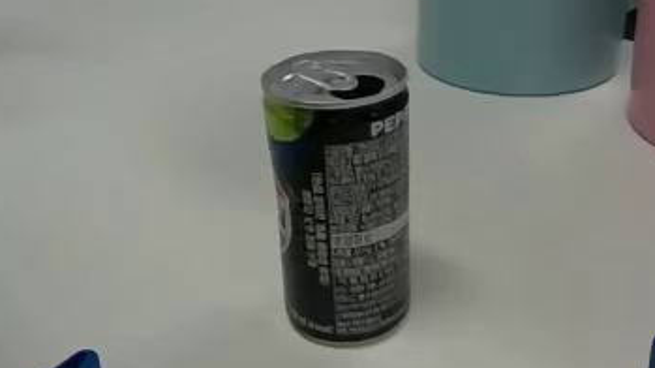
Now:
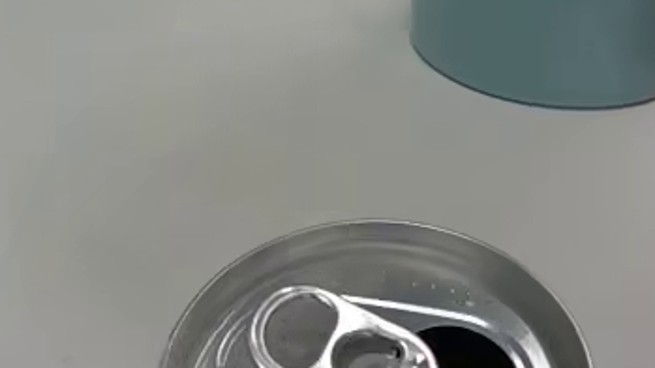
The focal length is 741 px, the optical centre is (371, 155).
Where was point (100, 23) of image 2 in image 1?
[212, 50]
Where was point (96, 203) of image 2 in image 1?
[210, 135]
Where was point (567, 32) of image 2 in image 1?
[508, 44]
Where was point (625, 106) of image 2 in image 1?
[554, 96]
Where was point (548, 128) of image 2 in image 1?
[498, 106]
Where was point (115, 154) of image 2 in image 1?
[221, 114]
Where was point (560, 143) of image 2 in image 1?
[502, 114]
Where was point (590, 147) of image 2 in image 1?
[522, 116]
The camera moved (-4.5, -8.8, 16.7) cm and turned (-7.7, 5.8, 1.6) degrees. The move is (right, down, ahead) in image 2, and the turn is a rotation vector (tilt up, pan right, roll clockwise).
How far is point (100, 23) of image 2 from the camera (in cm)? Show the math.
In image 1: (212, 50)
Lens distortion: small
With the camera's turn undone = (212, 50) rotated by (7.7, -5.8, -1.6) degrees = (121, -53)
Parallax in y = -53 - 23 = -76 px
Pixels from centre = -53 - 155 = -208 px
Depth = (focal length * move down - pixels from centre * move ahead) / parallax = (741 * (-8.8) - (-208) * 16.7) / (-76) = (-6520.8 - (-3473.6)) / (-76) = -3047.2 / (-76) = 40.1 cm
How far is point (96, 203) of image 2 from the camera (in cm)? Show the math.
In image 1: (210, 135)
Lens distortion: small
With the camera's turn undone = (210, 135) rotated by (7.7, -5.8, -1.6) degrees = (125, 38)
Parallax in y = 38 - 203 = -165 px
Pixels from centre = 38 - 155 = -117 px
Depth = (focal length * move down - pixels from centre * move ahead) / parallax = (741 * (-8.8) - (-117) * 16.7) / (-165) = (-6520.8 - (-1953.9)) / (-165) = -4566.9 / (-165) = 27.7 cm
